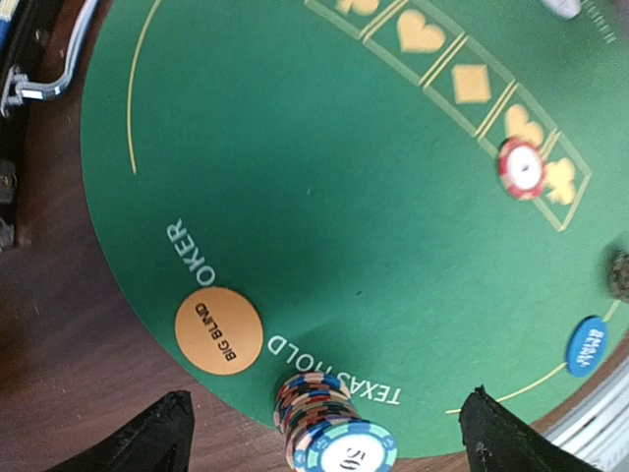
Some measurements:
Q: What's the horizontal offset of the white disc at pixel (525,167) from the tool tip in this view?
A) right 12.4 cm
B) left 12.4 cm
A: A)
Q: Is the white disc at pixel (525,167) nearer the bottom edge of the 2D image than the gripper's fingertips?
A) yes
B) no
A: B)
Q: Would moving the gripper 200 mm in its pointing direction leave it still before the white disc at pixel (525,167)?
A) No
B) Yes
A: A)
